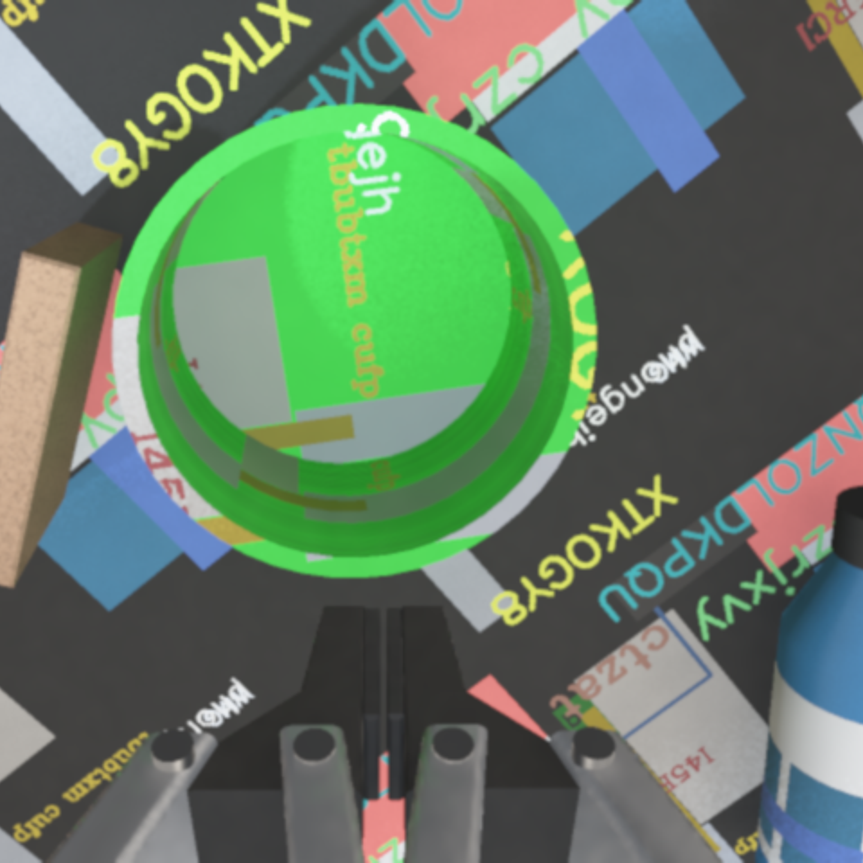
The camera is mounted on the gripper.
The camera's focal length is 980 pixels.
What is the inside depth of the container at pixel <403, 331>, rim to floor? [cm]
5 centimeters.

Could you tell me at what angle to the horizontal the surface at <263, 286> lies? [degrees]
0°.

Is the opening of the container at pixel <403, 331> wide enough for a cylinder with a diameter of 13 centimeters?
No.

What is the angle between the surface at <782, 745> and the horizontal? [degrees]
88°.

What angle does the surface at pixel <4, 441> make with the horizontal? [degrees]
0°.

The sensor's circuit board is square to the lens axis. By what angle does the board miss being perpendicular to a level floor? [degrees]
70°.

